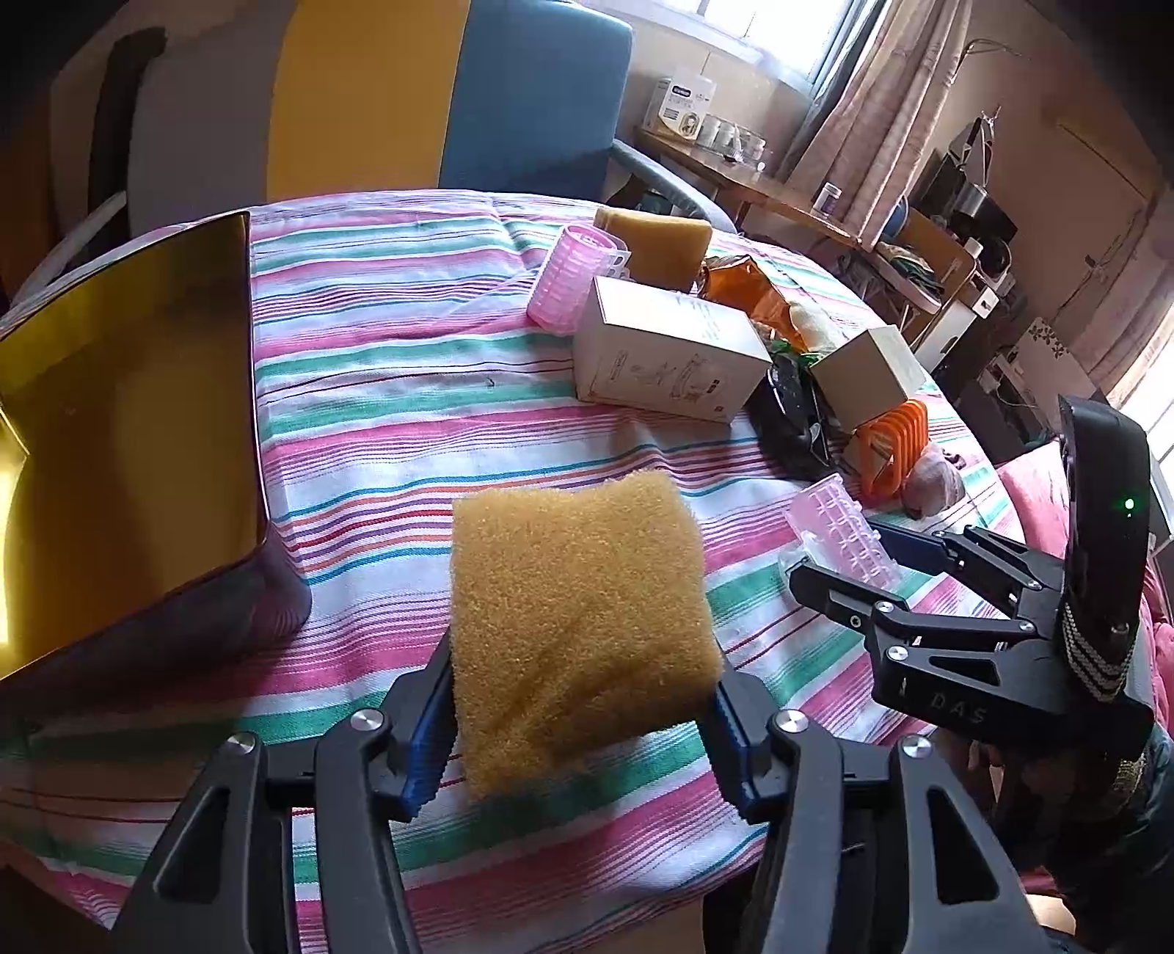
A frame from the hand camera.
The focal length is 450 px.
The range from the camera to the yellow sponge is 9 centimetres.
A gripper closing on the yellow sponge needs an opening of about 6 centimetres.
